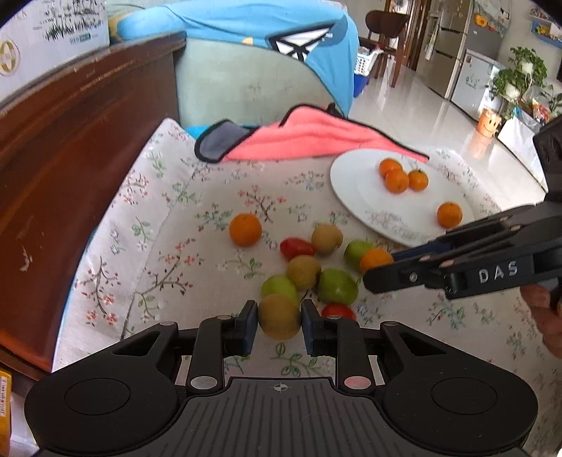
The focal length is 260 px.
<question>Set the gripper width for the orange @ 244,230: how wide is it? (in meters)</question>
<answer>0.029 m</answer>
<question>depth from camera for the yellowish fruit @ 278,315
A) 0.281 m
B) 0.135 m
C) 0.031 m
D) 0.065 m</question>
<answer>B) 0.135 m</answer>
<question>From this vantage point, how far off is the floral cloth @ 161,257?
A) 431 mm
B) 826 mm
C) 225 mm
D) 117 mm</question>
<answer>C) 225 mm</answer>
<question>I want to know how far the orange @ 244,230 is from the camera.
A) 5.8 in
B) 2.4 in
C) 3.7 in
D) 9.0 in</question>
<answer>D) 9.0 in</answer>
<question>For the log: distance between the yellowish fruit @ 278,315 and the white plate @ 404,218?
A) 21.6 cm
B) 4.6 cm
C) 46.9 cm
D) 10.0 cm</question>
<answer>A) 21.6 cm</answer>
